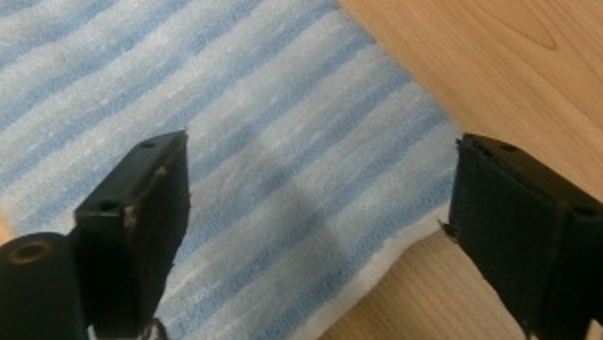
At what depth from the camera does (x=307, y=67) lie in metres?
0.172

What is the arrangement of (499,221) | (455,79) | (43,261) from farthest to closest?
(455,79) > (499,221) > (43,261)

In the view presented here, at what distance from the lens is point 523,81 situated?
0.176 meters

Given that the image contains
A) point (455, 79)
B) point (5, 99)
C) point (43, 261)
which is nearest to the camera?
point (43, 261)

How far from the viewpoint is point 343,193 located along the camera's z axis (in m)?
0.163

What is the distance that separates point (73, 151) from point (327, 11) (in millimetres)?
112

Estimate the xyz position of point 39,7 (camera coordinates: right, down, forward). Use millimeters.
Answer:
(-104, -64, 162)

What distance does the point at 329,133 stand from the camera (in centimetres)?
16.7

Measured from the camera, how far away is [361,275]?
0.514ft

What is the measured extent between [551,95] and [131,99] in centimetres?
16.4

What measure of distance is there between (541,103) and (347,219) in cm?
9.0

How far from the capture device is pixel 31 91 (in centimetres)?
15.2

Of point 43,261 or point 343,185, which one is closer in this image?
point 43,261

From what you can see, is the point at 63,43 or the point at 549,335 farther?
the point at 63,43

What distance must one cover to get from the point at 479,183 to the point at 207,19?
122 mm

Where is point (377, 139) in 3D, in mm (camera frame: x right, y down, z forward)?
(29, -12, 166)

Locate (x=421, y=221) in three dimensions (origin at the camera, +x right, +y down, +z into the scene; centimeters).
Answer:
(4.3, 1.8, 15.9)

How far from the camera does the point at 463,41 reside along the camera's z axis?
7.01 inches

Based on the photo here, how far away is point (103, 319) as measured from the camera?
7.2cm

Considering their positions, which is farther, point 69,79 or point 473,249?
point 69,79

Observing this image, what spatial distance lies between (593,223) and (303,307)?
104 millimetres

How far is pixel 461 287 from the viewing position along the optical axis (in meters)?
0.158

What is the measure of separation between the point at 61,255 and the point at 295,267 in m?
0.101
